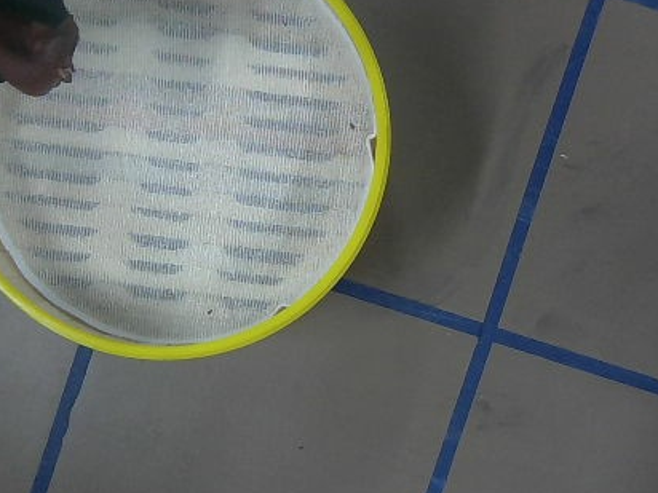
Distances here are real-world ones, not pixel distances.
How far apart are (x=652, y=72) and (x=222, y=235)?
296 mm

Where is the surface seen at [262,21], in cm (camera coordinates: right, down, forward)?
(-3.4, -11.7, 38.7)

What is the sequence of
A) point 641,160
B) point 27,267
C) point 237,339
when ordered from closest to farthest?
point 237,339 → point 27,267 → point 641,160

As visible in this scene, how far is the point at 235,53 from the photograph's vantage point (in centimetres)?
38.9

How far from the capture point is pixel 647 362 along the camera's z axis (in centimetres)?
47.1

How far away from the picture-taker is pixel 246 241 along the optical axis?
39.0cm

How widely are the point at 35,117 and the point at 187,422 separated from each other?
0.21 metres

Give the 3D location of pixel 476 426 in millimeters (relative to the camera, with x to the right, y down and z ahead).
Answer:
(96, 117, 475)

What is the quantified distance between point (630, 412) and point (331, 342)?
20.0cm

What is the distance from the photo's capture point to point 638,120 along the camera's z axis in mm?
469

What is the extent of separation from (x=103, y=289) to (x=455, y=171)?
0.744 feet

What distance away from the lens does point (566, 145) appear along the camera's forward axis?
0.47m

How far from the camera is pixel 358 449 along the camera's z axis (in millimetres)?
476

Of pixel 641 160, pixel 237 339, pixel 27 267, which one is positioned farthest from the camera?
pixel 641 160

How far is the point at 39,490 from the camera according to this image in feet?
1.58

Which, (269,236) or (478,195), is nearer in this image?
(269,236)

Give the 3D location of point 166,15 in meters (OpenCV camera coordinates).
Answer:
(-0.084, -0.120, 0.388)

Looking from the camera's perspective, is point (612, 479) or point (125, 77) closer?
point (125, 77)

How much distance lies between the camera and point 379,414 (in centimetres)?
47.6

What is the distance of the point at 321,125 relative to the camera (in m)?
0.39

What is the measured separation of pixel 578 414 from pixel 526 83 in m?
0.22

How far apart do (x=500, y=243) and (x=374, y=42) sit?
0.15 meters
